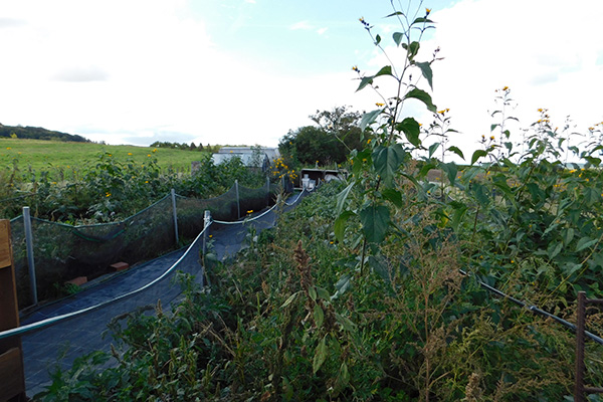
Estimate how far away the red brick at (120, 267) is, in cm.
562.7
